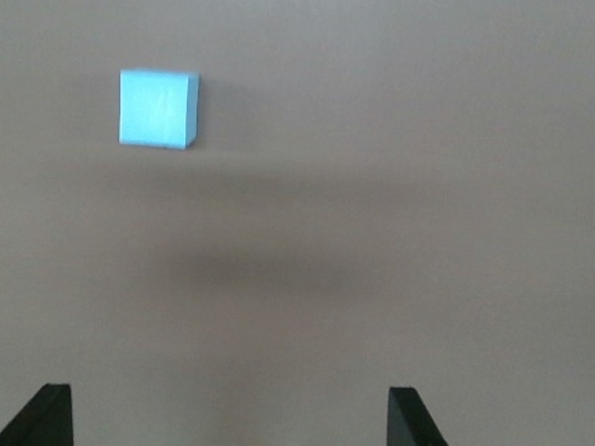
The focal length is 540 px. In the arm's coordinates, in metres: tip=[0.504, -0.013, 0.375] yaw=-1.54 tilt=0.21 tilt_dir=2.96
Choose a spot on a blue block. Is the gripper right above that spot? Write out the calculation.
Blue block: at (158, 99)
Spot straight below the gripper: (272, 146)
Error right in the picture ≈ -0.095 m
Error up in the picture ≈ 0.053 m
Picture right, in the arm's axes = (cos(yaw), sin(yaw)) = (cos(-1.54), sin(-1.54)) = (0.031, -1.000)
Picture up, in the arm's axes = (-sin(yaw), cos(yaw)) = (1.000, 0.031)
Move = error right × picture right + error up × picture up = -0.095 × (0.031, -1.000) + 0.053 × (1.000, 0.031) = (0.050, 0.097) m
Target = tip + move = (0.504, -0.013) + (0.050, 0.097) = (0.554, 0.084) m
Distance to move = √(0.050² + 0.097²) = 0.109 m
Lined up (within 0.02 m)? 0.109 ≥ 0.02, so no
